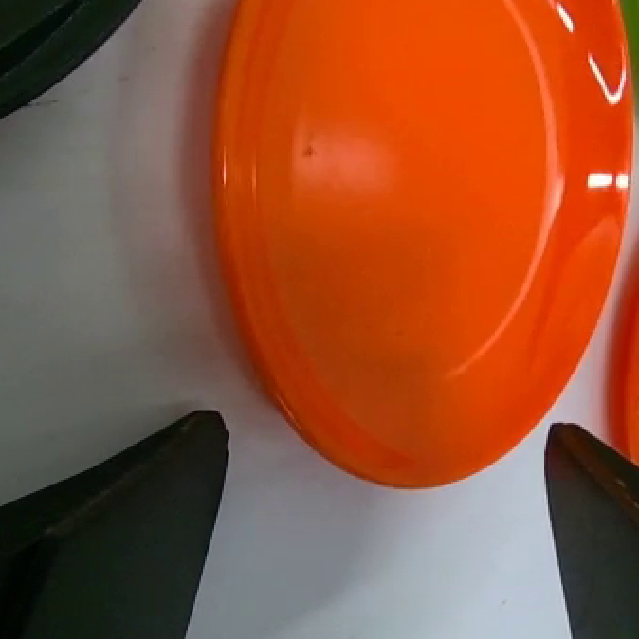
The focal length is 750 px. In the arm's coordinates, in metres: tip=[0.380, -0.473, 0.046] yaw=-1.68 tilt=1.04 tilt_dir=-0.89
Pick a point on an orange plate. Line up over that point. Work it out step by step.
Orange plate: at (421, 152)
Going straight down, the gripper lands at: (328, 418)
Error right in the picture ≈ 0.038 m
Error up in the picture ≈ 0.055 m
Picture right, in the arm's axes = (cos(yaw), sin(yaw)) = (cos(-1.68), sin(-1.68)) = (-0.109, -0.994)
Picture up, in the arm's axes = (-sin(yaw), cos(yaw)) = (0.994, -0.109)
Move = error right × picture right + error up × picture up = 0.038 × (-0.109, -0.994) + 0.055 × (0.994, -0.109) = (0.051, -0.044) m
Target = tip + move = (0.380, -0.473) + (0.051, -0.044) = (0.431, -0.517) m
Length of the move = √(0.051² + (-0.044)²) = 0.067 m
Lined up before the move (within 0.02 m)? 0.067 ≥ 0.02, so no
